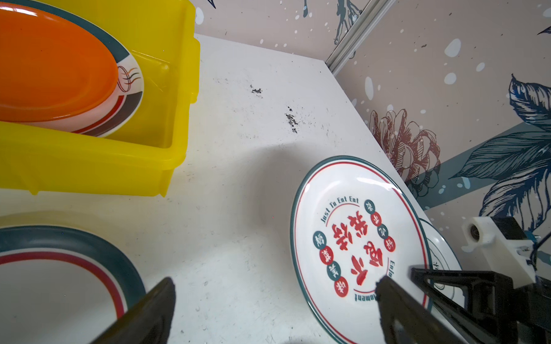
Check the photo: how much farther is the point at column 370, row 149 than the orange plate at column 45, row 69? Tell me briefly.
Roughly 32.7 cm.

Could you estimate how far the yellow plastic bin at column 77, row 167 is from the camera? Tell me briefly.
Its depth is about 16.4 cm.

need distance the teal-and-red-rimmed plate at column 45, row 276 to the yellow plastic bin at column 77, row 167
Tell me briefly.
I'd say 8.4 cm.

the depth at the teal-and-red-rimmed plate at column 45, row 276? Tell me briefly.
Depth: 16.4 cm.

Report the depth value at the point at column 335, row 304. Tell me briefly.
It's roughly 21.1 cm from the lens.

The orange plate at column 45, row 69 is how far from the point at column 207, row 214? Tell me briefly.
They're about 21.9 cm apart.

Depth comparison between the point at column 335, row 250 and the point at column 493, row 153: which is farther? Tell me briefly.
The point at column 493, row 153, I'd say.

